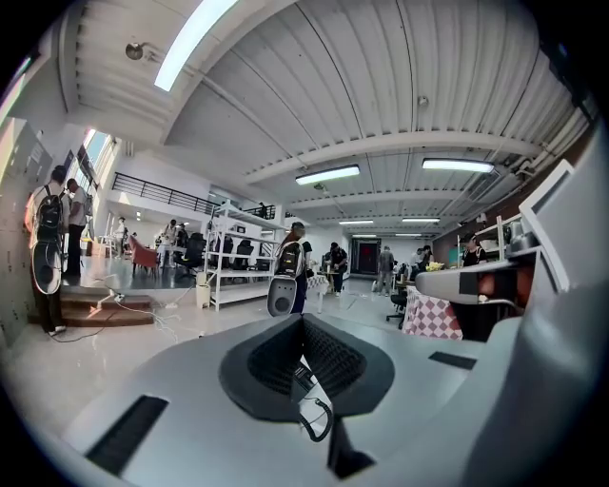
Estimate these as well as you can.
### Determine whether the point at (208,141) is positioned at a distance of less than 1 m from the camera.
[A] Yes
[B] No
[B] No

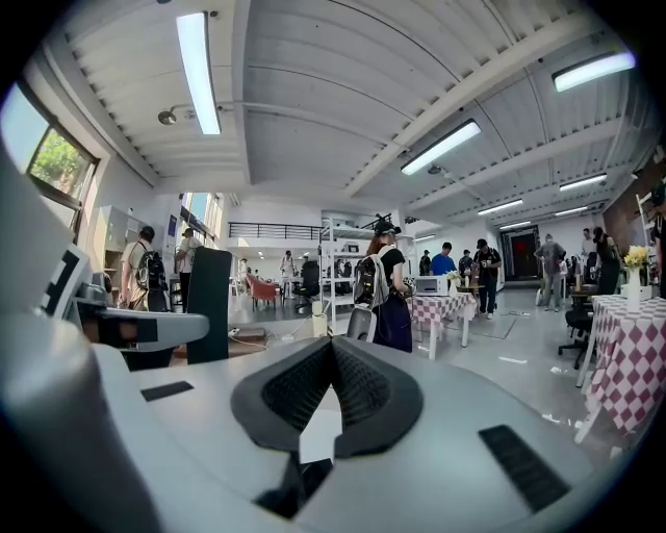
### Determine whether the point at (414,323) is positioned at a distance of less than 1 m from the camera.
[A] No
[B] Yes
[A] No

